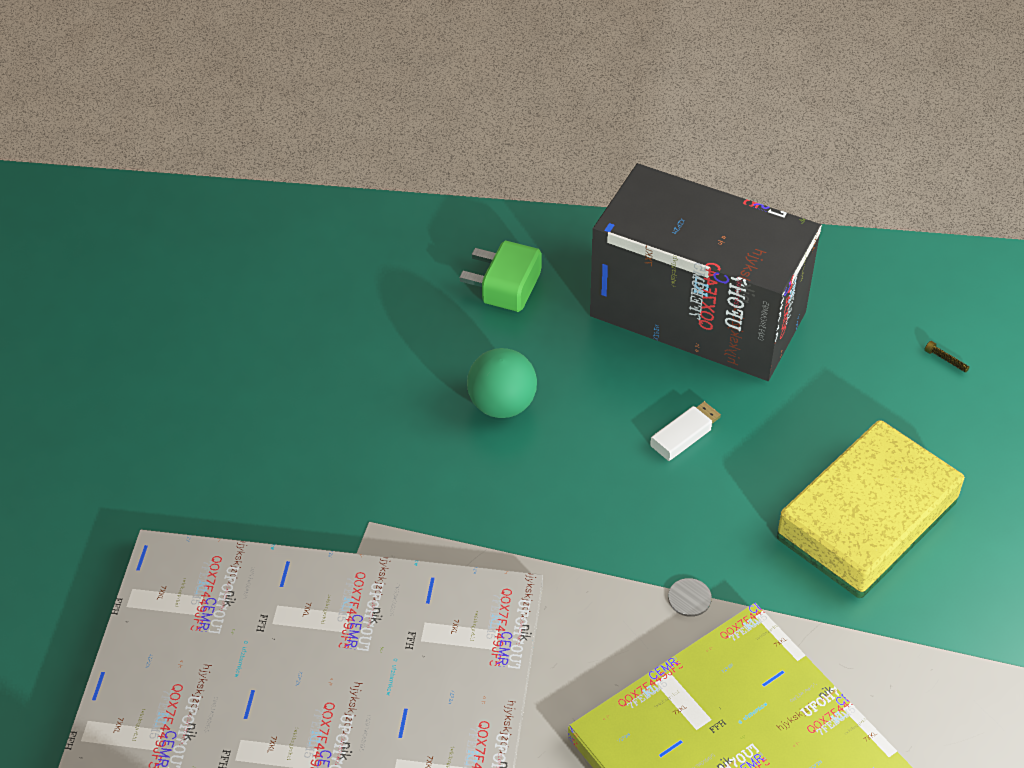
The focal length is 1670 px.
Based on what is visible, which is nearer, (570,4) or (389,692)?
(389,692)

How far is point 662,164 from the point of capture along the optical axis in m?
2.224

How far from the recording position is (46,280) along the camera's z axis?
1.115m

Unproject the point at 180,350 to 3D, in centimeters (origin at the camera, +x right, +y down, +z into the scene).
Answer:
(-21.3, -2.1, 107.4)

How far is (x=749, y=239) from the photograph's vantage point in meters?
1.015

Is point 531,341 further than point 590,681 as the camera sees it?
Yes

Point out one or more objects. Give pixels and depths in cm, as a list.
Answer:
- plug (506,275): 107.8 cm
- ball (501,383): 100.3 cm

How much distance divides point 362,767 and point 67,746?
0.157m

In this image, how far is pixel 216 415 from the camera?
1.039 meters

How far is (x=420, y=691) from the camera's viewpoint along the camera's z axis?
0.898m

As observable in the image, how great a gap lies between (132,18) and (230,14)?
14.3 cm

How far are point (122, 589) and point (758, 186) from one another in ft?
4.640

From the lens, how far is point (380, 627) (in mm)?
924

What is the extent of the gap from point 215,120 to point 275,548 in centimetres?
143.6

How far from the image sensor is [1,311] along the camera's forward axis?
3.602ft

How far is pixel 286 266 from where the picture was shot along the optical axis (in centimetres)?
112.0

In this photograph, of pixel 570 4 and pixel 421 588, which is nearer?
pixel 421 588

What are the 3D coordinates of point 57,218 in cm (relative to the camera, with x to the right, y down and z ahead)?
(-31.3, -11.4, 115.3)
